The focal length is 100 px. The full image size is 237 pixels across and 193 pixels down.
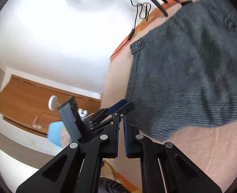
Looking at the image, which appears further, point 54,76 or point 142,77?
point 54,76

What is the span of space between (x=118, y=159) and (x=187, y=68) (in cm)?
31.1

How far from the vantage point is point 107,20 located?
0.375m

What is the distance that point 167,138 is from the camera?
0.488 ft

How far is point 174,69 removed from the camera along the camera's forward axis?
142mm

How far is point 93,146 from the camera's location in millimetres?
64

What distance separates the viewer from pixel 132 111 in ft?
0.789

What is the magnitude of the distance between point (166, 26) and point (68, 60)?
0.862 m

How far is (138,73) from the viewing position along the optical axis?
0.855 ft

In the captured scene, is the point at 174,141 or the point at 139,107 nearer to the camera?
the point at 174,141

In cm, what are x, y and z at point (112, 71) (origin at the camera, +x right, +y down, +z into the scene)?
(-3.8, -14.5, 55.9)

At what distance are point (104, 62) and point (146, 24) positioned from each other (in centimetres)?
52.4

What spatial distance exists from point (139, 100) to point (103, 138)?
0.159 metres

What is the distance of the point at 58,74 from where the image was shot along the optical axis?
1.112m

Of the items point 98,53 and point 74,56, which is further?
point 74,56

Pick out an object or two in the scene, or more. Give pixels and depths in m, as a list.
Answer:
- pants (189,73): 0.114 m

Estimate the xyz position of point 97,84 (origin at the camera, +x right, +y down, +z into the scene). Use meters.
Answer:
(-0.299, -0.166, 1.342)

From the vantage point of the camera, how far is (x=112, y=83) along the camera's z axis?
499mm
